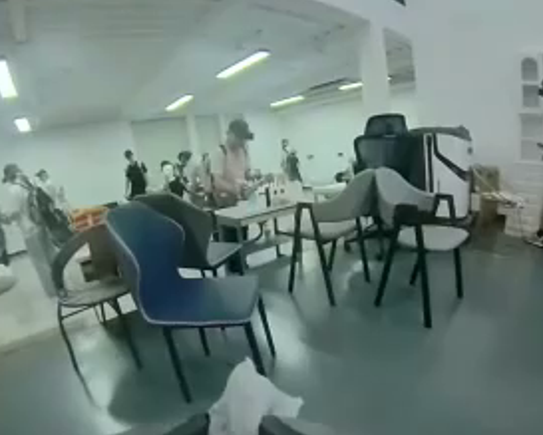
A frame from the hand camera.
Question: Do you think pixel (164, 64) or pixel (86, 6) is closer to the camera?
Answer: Pixel (86, 6).

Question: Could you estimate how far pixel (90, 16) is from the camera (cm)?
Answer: 252 cm.

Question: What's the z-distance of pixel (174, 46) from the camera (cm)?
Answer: 381 cm.

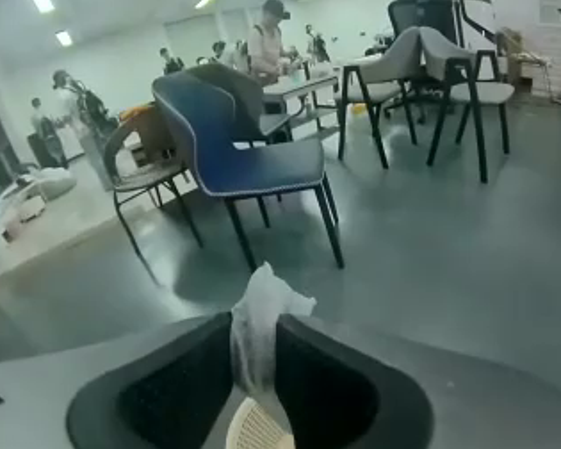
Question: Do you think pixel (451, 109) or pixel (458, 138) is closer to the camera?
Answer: Pixel (458, 138).

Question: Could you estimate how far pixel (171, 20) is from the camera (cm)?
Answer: 398 cm.

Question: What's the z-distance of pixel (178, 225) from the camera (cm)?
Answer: 164 cm.

